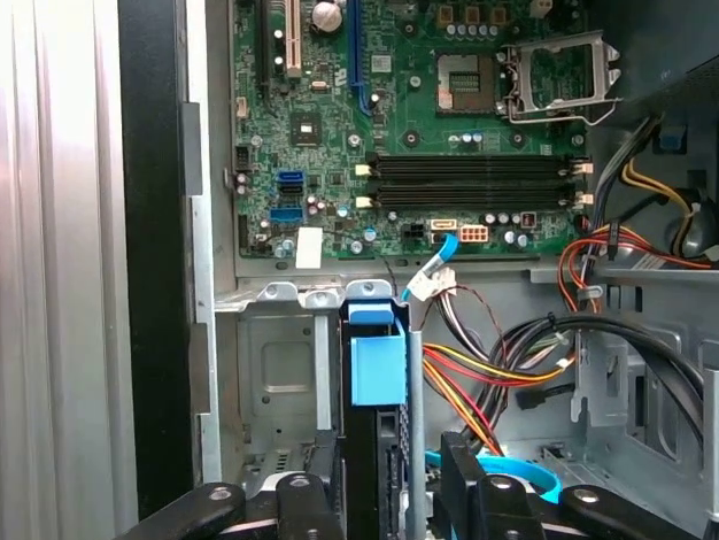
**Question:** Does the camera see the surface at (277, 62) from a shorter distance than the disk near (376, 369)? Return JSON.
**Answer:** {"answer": false}

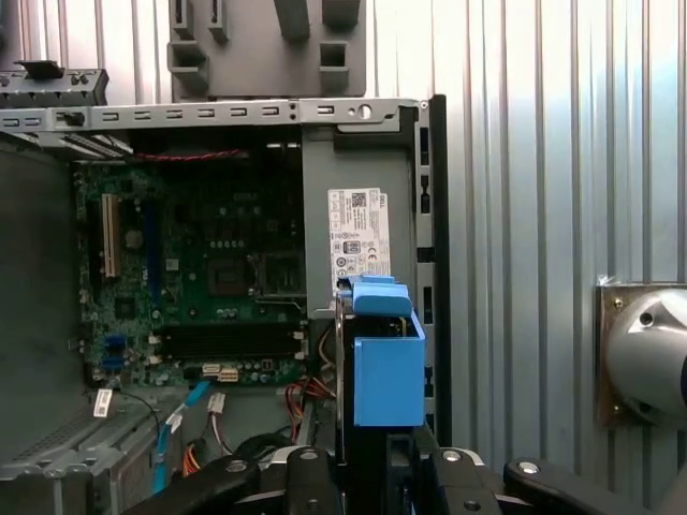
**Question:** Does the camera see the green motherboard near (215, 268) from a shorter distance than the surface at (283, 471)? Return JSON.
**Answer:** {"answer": false}

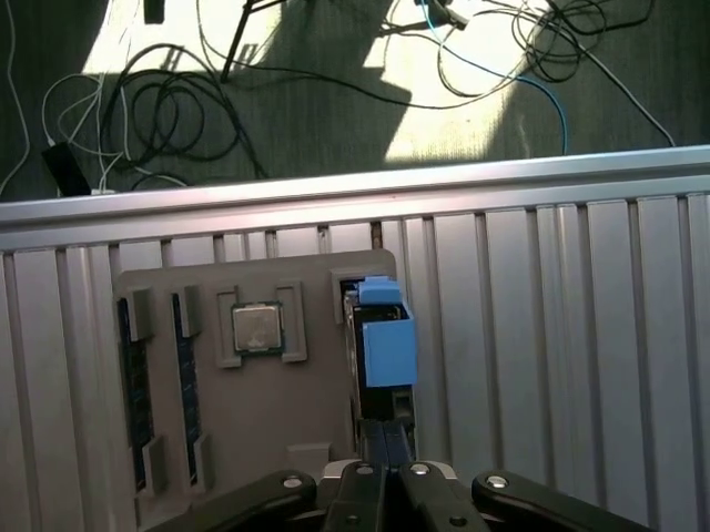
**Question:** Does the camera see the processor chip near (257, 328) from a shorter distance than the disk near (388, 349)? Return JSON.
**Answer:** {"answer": false}

